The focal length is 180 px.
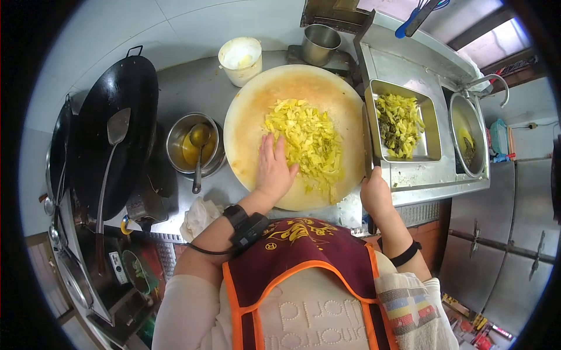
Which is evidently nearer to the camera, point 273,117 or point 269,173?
point 269,173

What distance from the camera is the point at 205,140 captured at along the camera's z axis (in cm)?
45.5

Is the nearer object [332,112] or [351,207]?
[332,112]

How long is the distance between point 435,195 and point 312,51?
563mm

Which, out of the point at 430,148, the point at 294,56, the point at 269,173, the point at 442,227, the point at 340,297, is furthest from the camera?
the point at 442,227

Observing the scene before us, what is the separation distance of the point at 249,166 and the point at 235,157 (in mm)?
41

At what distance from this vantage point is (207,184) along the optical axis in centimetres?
48.1

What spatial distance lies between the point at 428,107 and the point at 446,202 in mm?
1413

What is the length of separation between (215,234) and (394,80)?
620mm

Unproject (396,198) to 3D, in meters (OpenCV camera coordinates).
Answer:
(0.267, 0.047, 0.406)

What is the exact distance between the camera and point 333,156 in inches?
16.61

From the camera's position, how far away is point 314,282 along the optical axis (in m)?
0.182

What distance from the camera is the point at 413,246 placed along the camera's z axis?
0.911 ft

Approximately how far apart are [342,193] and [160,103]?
0.658 m

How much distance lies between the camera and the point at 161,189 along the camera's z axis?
0.461 m

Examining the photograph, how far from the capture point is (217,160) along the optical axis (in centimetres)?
47.3

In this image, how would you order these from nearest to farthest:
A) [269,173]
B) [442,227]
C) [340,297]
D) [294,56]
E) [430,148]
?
1. [340,297]
2. [269,173]
3. [430,148]
4. [294,56]
5. [442,227]

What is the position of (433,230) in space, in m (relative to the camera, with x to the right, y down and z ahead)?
(1.379, 0.493, 1.317)

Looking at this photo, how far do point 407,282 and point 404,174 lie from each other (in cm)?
33.8

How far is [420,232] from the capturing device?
1.324m

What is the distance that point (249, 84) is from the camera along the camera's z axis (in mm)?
410

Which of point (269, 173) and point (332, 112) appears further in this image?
point (332, 112)

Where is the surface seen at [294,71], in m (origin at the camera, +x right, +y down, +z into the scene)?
(0.003, -0.296, 0.423)
